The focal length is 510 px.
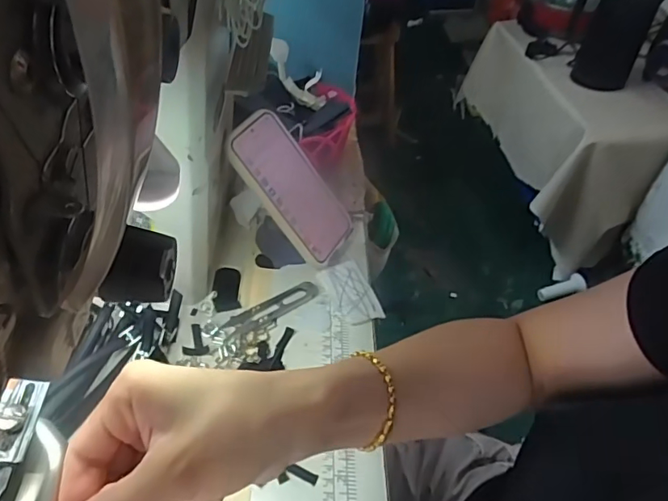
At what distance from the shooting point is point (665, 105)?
1378 millimetres

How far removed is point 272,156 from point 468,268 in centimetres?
122.3

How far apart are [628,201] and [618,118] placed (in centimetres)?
21.6

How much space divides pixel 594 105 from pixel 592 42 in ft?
0.524

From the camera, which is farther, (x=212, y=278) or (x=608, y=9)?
(x=608, y=9)

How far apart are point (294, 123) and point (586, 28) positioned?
107.0cm

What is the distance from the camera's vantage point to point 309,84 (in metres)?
0.641

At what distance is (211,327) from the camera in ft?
1.579

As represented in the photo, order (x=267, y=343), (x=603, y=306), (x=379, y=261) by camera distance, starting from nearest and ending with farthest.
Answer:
(x=603, y=306) < (x=267, y=343) < (x=379, y=261)

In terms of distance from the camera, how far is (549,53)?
5.063ft

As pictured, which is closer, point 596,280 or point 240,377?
point 240,377

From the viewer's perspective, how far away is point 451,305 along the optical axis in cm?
152.2

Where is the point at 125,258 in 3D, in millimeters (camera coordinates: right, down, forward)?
(-56, 2, 130)

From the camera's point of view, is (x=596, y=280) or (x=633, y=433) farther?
(x=596, y=280)

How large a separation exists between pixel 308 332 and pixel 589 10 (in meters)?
1.329

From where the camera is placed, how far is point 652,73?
142.4 cm

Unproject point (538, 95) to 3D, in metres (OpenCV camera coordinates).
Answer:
(0.608, -0.470, 1.613)

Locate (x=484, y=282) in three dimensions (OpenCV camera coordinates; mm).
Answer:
(436, 93, 1579)

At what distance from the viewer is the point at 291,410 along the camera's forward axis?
0.727 ft

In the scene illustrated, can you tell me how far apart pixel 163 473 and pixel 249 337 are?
28.8 cm

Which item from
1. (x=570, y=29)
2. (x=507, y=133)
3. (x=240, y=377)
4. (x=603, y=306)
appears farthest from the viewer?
(x=507, y=133)

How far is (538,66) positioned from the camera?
1558mm

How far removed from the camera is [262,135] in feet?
1.644
